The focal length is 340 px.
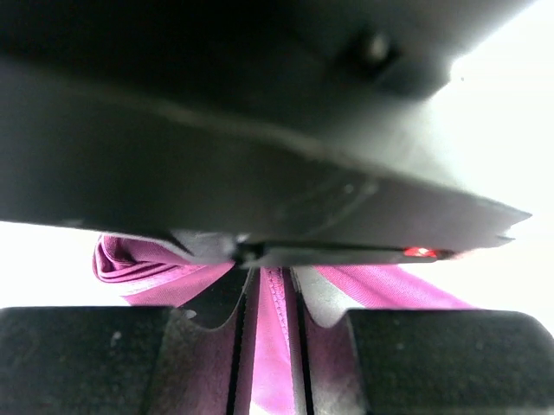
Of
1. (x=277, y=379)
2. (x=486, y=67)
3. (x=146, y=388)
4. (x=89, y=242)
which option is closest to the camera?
(x=146, y=388)

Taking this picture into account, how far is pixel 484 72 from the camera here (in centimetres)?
13.0

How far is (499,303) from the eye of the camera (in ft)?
0.583

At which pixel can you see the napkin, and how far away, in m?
(138, 264), 0.148 m

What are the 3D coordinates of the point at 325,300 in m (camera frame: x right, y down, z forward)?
(0.012, 0.023, 0.085)

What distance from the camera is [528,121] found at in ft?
0.456

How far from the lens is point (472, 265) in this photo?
169mm

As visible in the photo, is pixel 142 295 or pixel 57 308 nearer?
pixel 57 308

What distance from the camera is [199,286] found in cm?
15.4

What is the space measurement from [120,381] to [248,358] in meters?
0.056

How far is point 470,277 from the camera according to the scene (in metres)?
0.172

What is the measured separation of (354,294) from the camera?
161 mm

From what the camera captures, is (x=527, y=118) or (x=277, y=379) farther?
(x=277, y=379)

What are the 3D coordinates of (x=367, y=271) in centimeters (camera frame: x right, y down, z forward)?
(4.3, 3.0, 16.4)

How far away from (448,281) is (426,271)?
15 mm

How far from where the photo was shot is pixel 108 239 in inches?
5.81

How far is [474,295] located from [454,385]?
173mm

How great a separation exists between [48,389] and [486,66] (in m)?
0.158
